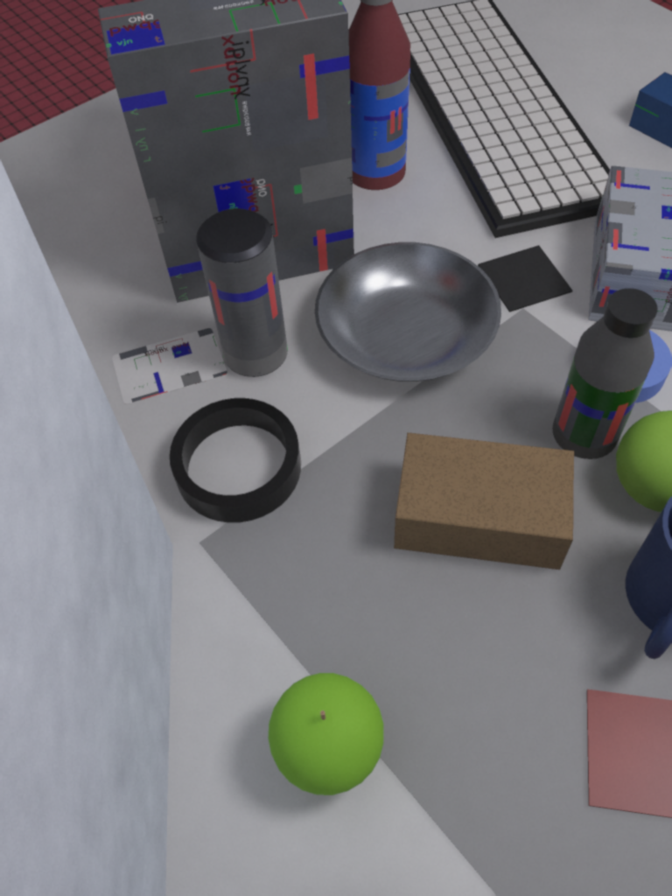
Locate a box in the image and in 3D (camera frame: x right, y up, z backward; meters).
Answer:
[239,122], at (-0.069, 0.232, -0.596)

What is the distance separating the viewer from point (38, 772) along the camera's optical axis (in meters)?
0.299

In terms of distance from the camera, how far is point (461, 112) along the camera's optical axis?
2.714 ft

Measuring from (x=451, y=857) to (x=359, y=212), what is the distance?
547 mm

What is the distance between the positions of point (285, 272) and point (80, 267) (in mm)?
189

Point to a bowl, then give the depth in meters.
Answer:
[408, 311], 0.702 meters

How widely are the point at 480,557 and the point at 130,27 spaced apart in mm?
425

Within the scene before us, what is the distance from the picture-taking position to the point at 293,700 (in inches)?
18.64

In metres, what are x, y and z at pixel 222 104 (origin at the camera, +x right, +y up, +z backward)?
(-0.079, 0.239, -0.581)

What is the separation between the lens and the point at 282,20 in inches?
21.56

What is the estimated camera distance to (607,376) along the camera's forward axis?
0.541 m

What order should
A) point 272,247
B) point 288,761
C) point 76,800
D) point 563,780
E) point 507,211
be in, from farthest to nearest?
point 507,211 → point 272,247 → point 563,780 → point 288,761 → point 76,800

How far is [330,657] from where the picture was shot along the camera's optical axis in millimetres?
545

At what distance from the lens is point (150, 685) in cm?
48.4

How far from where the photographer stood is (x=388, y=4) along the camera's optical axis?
26.21 inches

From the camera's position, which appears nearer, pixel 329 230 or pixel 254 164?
pixel 254 164

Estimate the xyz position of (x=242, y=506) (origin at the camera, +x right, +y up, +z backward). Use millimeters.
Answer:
(-65, -41, -583)

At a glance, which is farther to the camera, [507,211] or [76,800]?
[507,211]

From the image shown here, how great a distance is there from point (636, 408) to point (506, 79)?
41.0 centimetres
